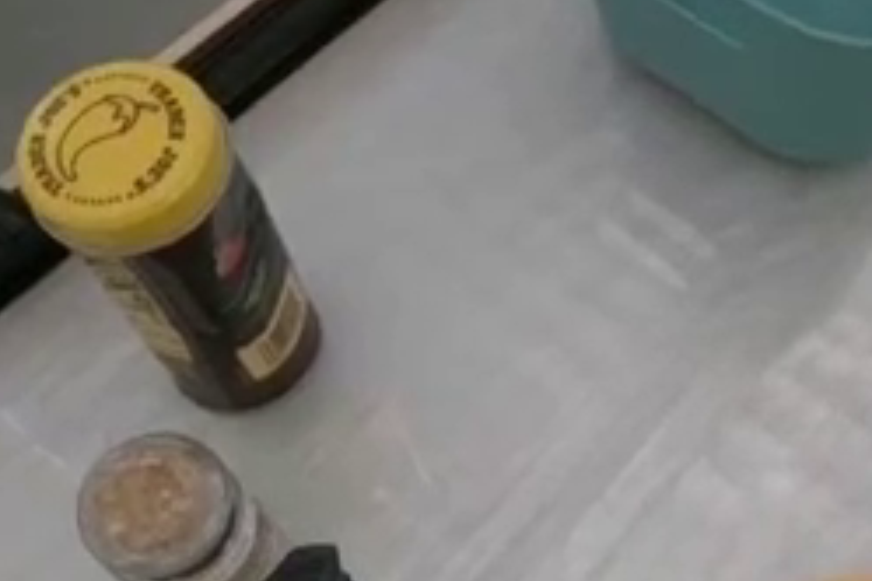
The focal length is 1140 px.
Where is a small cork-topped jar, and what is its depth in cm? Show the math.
Location: (176, 533)
Opposite edges: (122, 579), (228, 472)
Size in the image = sqrt((228 - 122)^2 + (579 - 472)^2) = 151 px
Physical size: about 3.7 cm
Distance from the camera = focal length * physical size / size in the image = 1140 * 3.7 / 151 = 27.9 cm
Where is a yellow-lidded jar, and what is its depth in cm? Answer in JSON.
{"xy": [138, 187], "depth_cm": 26.7}
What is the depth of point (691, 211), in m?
0.39
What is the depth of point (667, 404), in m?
0.36
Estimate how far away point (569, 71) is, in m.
0.42
